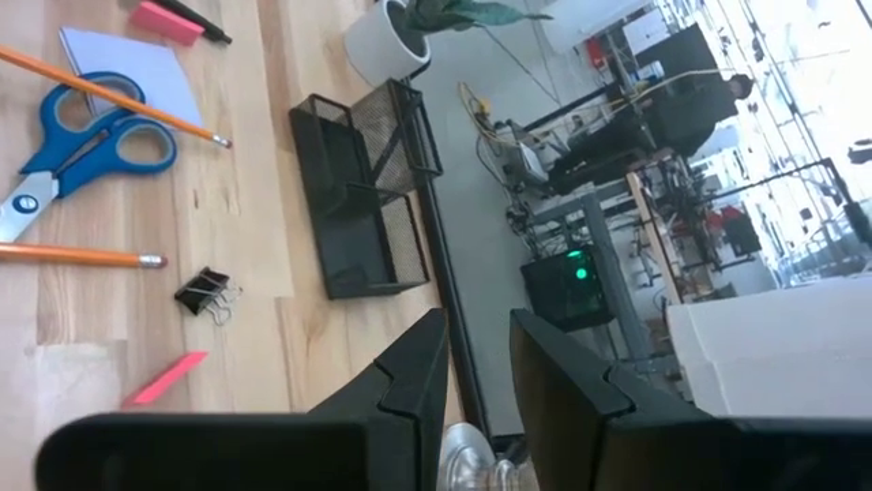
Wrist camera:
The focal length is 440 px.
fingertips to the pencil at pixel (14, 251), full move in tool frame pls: 24.4 centimeters to the left, then 3.1 centimeters down, then 12.8 centimeters forward
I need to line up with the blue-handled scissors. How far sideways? 24.3 centimeters to the left
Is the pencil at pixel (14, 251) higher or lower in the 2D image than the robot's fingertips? higher
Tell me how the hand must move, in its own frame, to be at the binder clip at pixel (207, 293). 17.7 centimeters to the left, then 8.7 centimeters down, then 18.9 centimeters forward
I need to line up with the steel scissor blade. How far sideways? 24.6 centimeters to the left
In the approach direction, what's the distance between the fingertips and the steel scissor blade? 15.3 centimeters
